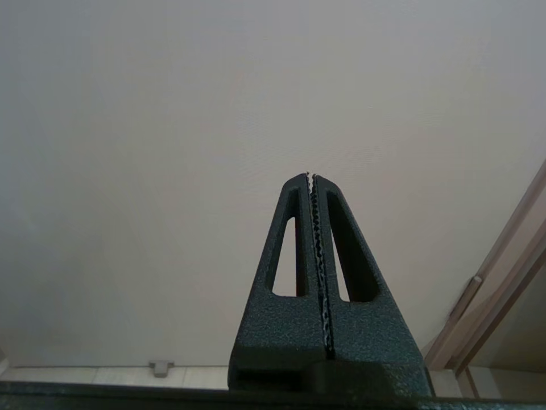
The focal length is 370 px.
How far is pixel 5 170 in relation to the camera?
0.499 m

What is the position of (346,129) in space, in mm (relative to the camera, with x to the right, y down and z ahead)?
(94, -98, 475)

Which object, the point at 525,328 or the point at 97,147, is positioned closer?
the point at 97,147

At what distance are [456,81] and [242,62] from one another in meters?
0.258

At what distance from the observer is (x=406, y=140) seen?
19.14 inches

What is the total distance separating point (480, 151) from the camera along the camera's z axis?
49.8 centimetres

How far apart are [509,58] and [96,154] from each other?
1.724ft

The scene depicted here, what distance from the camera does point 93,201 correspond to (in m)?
0.533

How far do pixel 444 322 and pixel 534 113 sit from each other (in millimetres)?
458

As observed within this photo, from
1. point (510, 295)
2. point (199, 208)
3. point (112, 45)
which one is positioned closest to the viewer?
point (112, 45)

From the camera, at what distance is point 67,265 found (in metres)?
0.611

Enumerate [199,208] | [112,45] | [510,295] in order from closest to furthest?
[112,45]
[199,208]
[510,295]

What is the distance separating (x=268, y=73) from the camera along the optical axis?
42.9 centimetres

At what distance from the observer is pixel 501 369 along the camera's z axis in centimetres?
79.3

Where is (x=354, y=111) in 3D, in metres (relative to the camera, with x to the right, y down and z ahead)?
(0.102, -0.117, 0.460)

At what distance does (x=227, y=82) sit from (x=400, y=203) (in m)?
0.307

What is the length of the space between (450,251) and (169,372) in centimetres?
62.9

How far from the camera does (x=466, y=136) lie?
1.588 ft

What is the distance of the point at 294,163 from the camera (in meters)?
0.503

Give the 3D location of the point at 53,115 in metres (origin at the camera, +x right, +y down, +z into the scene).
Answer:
(-0.273, -0.112, 0.453)

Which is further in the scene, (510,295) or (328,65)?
(510,295)

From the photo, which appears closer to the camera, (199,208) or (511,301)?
(199,208)

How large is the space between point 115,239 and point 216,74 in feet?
1.032
